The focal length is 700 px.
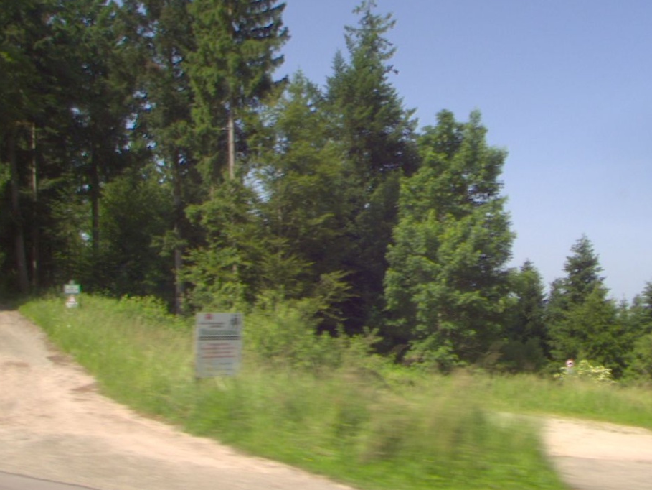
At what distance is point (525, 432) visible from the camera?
8.25 m

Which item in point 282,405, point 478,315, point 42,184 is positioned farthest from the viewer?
point 42,184

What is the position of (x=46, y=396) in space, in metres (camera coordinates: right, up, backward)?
(-5.18, -2.72, -13.23)

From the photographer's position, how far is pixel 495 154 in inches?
1377

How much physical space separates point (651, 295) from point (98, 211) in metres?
49.1

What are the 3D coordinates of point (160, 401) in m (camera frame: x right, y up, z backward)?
(-2.79, -2.56, -11.94)

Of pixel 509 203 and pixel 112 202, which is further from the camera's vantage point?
pixel 112 202

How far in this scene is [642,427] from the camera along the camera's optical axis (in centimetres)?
2299

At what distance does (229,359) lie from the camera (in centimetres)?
1348

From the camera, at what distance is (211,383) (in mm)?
11327

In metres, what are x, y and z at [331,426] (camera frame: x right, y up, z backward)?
(0.07, -2.09, -8.31)

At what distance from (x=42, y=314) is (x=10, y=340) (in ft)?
15.4

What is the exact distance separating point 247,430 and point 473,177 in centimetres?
2743

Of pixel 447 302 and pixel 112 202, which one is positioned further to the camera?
pixel 112 202

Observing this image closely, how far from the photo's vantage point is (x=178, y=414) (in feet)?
36.6

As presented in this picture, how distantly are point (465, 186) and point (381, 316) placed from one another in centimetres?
772

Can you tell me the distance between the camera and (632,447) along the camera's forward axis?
63.3ft

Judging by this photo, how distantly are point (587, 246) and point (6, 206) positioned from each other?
48.8m

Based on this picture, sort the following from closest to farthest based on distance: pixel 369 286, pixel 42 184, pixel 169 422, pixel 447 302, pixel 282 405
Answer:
1. pixel 282 405
2. pixel 169 422
3. pixel 447 302
4. pixel 369 286
5. pixel 42 184

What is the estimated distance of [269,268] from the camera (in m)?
33.5

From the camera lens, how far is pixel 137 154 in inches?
1784

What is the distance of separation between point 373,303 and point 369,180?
59.4ft

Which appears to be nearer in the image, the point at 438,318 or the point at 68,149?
the point at 438,318
